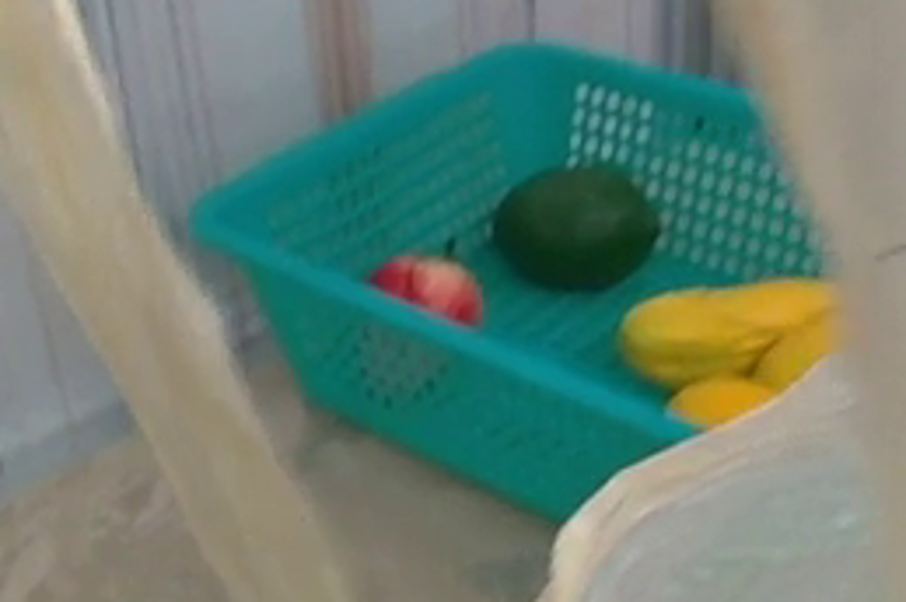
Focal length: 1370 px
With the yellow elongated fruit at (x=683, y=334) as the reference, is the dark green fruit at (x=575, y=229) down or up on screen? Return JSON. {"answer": "up"}
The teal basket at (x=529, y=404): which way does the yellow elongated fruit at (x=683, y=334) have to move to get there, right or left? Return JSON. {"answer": "left"}
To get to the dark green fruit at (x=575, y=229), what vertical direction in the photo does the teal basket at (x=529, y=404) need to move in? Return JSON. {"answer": "up"}
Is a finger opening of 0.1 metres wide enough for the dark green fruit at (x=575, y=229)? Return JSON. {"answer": true}
